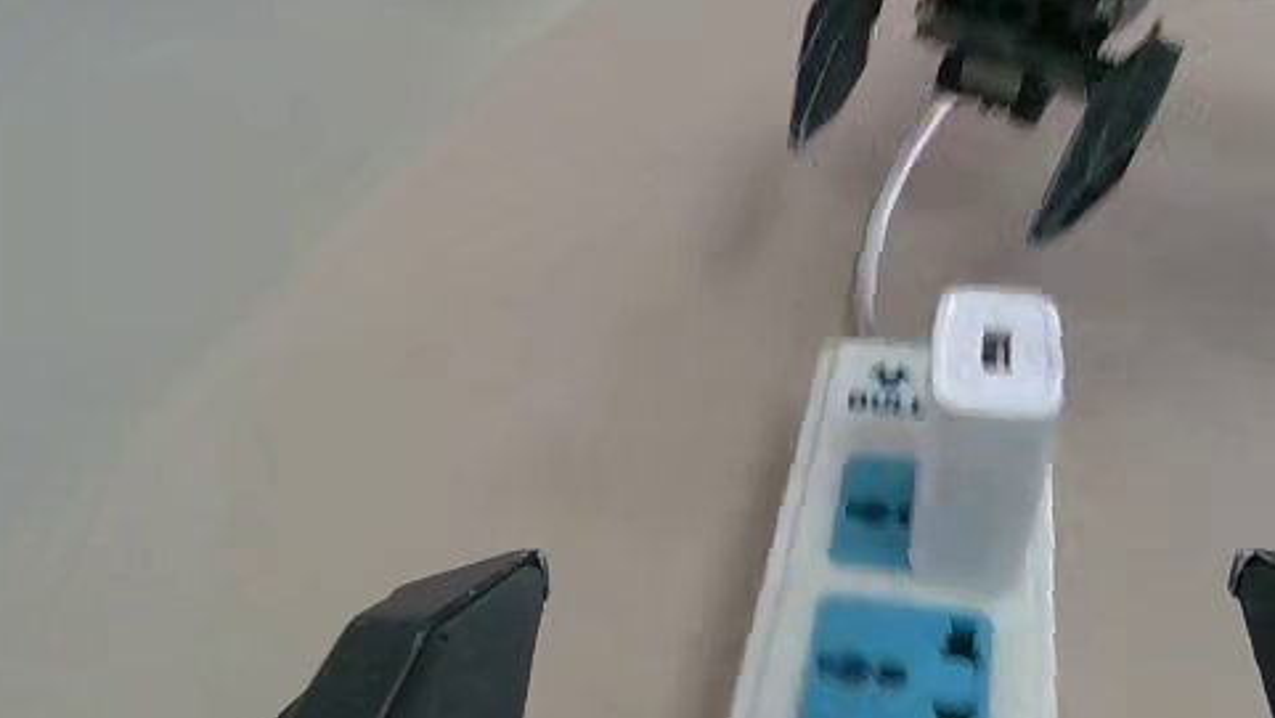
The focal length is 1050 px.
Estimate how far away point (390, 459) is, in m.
0.28
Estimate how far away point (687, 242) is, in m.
0.36
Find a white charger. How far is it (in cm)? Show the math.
Position in the image: (995, 348)
Edges: (973, 585), (1006, 290)
Size in pixels = sqrt((1006 - 973)**2 + (585 - 290)**2) = 297 px
Actual size ~ 5.8 cm
Depth = focal length * actual size / size in pixels = 1050 * 5.8 / 297 = 20.5 cm
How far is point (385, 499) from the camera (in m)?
0.27
